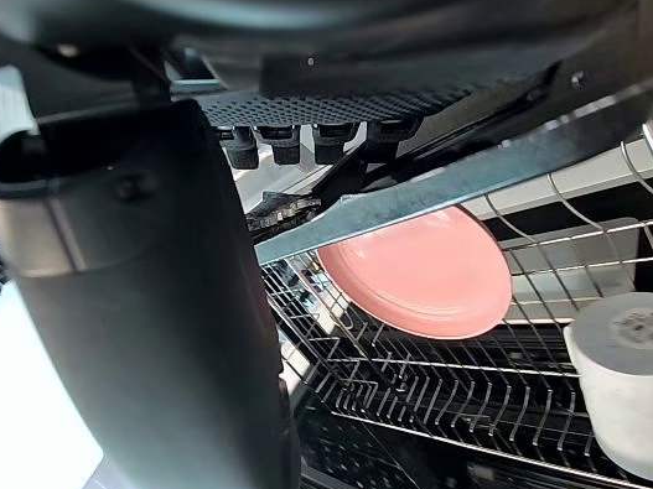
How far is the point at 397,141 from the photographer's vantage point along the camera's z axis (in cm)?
11.3

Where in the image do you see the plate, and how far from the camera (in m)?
[416,272], 0.393 m

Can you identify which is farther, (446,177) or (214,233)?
(446,177)

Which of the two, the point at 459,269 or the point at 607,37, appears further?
the point at 459,269

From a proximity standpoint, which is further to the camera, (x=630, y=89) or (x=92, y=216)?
(x=630, y=89)

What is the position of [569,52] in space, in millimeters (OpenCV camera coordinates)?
(40, -32, 63)

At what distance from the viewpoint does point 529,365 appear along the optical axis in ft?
1.423

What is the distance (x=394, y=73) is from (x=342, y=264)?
360mm

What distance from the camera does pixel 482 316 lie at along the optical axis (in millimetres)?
361

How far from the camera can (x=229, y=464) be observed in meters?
0.069

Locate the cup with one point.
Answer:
(633, 385)

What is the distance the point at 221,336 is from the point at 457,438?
0.445m

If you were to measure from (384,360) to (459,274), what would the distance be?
275 millimetres

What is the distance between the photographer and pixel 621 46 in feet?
0.236

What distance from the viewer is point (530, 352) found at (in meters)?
0.442

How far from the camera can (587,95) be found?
80 millimetres

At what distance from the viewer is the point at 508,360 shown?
1.489 ft

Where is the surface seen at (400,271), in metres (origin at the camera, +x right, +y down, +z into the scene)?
(0.077, 0.028, 0.401)

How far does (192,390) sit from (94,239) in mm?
29
